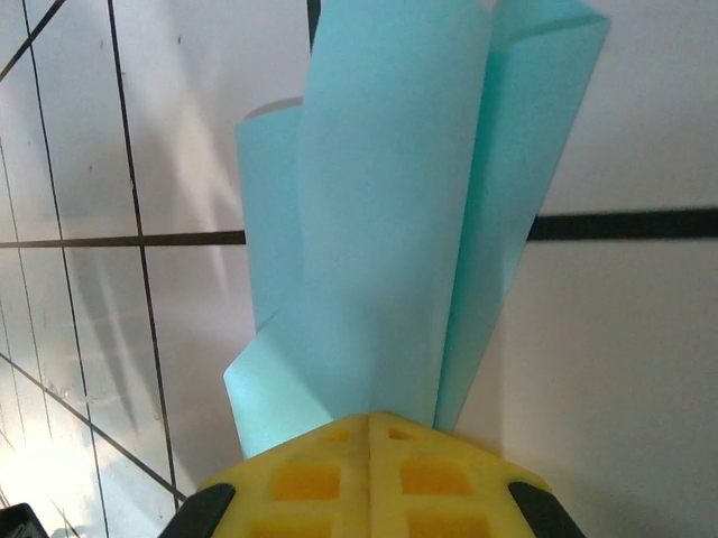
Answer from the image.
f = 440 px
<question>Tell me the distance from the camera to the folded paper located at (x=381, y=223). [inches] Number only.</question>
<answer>3.2</answer>
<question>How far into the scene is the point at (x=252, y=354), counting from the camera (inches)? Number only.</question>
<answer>4.6</answer>
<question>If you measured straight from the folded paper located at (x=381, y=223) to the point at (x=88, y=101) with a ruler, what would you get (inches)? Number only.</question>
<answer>6.3</answer>
